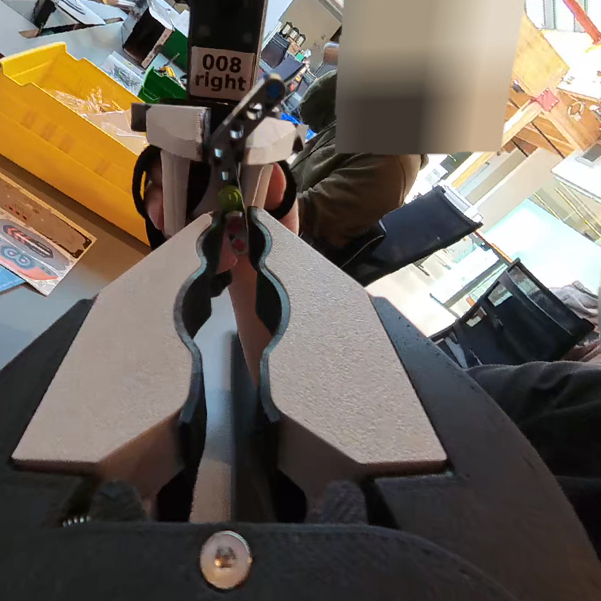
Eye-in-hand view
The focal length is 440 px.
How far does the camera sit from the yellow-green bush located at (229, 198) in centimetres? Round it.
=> 14 centimetres
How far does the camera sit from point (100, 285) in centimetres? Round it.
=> 44 centimetres
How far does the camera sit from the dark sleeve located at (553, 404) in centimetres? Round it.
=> 40 centimetres
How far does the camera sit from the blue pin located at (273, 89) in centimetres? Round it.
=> 12 centimetres
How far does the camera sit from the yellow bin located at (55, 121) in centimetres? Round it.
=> 44 centimetres
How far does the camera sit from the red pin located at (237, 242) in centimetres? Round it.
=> 14 centimetres
